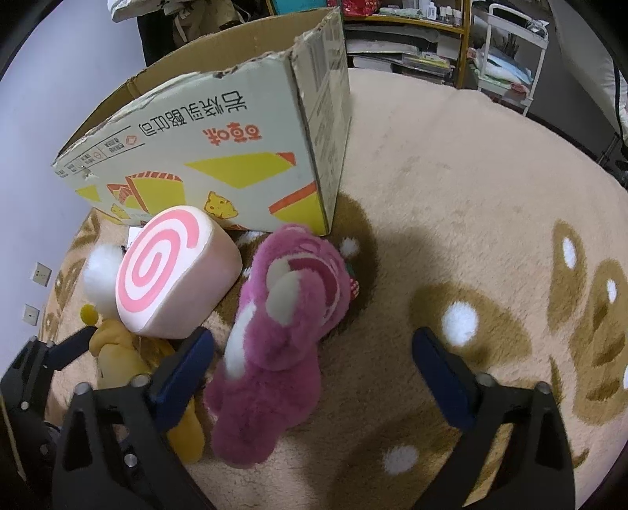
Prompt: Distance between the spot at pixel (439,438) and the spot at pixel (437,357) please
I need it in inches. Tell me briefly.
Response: About 2.6 in apart.

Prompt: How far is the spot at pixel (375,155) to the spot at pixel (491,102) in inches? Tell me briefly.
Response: Close to 8.9 in.

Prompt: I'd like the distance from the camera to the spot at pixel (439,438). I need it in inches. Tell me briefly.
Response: Maybe 3.7 in.

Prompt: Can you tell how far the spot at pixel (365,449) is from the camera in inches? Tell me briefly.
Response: Roughly 4.0 in.

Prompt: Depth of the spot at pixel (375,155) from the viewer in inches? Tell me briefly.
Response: 7.1 in, roughly.

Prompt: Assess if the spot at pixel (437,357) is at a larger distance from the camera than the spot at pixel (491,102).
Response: nope

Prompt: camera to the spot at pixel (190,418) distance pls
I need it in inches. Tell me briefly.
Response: Roughly 4.2 in from the viewpoint.

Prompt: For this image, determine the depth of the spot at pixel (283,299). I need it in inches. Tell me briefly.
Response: Maybe 3.1 in.

